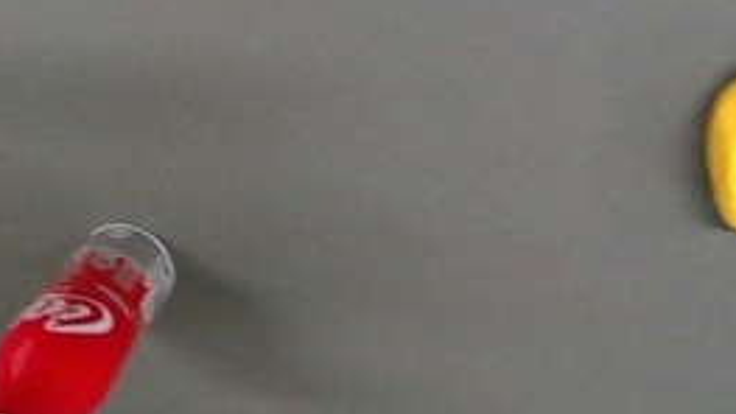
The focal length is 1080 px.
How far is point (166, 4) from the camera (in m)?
0.529
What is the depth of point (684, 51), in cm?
51.5
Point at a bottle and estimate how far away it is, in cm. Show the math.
Location: (62, 353)
Endpoints: (6, 333), (104, 398)
Apparent size = sqrt((104 - 6)^2 + (398 - 333)^2) = 118 px
Physical size: about 5.1 cm
Depth = focal length * physical size / apparent size = 1080 * 5.1 / 118 = 46.7 cm
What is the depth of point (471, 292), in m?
0.566
